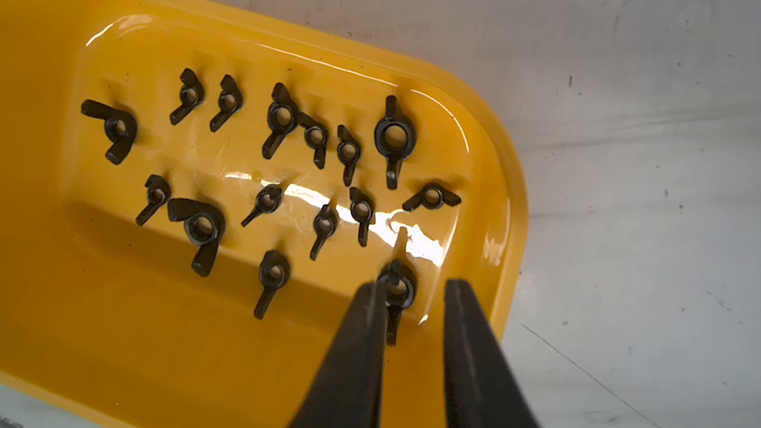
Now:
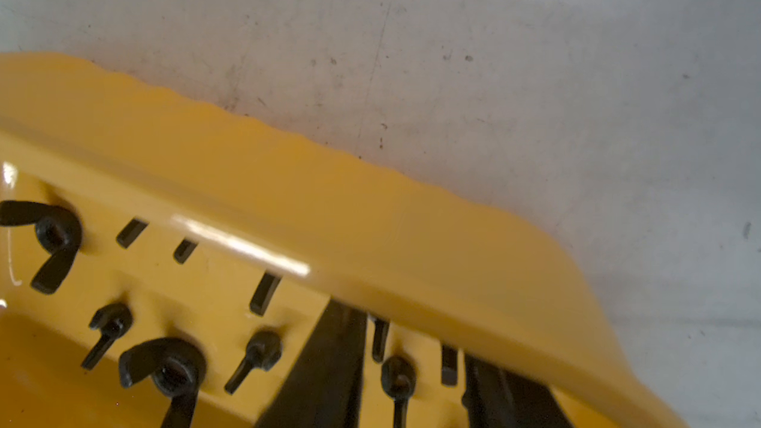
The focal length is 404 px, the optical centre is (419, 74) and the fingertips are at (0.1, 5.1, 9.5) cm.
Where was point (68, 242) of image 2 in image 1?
[127, 134]
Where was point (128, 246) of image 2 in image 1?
[175, 126]
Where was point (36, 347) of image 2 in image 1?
[93, 228]
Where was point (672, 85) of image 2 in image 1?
out of view
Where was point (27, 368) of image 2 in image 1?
[90, 245]
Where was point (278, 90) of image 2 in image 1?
[281, 15]
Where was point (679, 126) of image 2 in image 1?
[524, 19]
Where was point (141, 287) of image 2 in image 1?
[179, 166]
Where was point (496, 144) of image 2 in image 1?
[420, 39]
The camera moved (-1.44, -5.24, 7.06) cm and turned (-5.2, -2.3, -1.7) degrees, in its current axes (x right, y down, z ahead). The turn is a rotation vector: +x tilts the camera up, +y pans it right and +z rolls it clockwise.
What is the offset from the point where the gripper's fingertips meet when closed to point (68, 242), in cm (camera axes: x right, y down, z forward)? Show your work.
In image 1: (127, 134)
Lens distortion: small
With the camera's turn undone = (127, 134) rotated by (5.2, 2.3, 1.7) degrees = (152, 88)
Disparity in y = 88 - 242 = -154 px
Pixels from centre = 88 - 74 = 14 px
Depth = (focal length * move down - pixels from centre * move ahead) / disparity = (404 * (-5.24) - 14 * 7.06) / (-154) = (-2116.96 - 98.84) / (-154) = -2215.8 / (-154) = 14.4 cm
Right of the camera: about -12.6 cm
Down from the camera: about 5.6 cm
From the fingertips = (right, down, depth) - fingertips = (-12.6, 5.6, 14.4) - (0.1, 5.1, 9.5) = (-12.7, 0.5, 4.9) cm
Between the fingers? no
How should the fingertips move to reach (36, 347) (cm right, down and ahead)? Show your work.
In image 1: (93, 228)
Lens distortion: small
With the camera's turn undone = (93, 228) rotated by (5.2, 2.3, 1.7) degrees = (124, 175)
Disparity in y = 175 - 347 = -172 px
Pixels from centre = 175 - 74 = 101 px
Depth = (focal length * move down - pixels from centre * move ahead) / disparity = (404 * (-5.24) - 101 * 7.06) / (-172) = (-2116.96 - 713.06) / (-172) = -2830.02 / (-172) = 16.5 cm
Right of the camera: about -15.7 cm
Down from the camera: about 10.5 cm
From the fingertips = (right, down, depth) - fingertips = (-15.7, 10.5, 16.5) - (0.1, 5.1, 9.5) = (-15.8, 5.4, 7.0) cm
Between the fingers? no
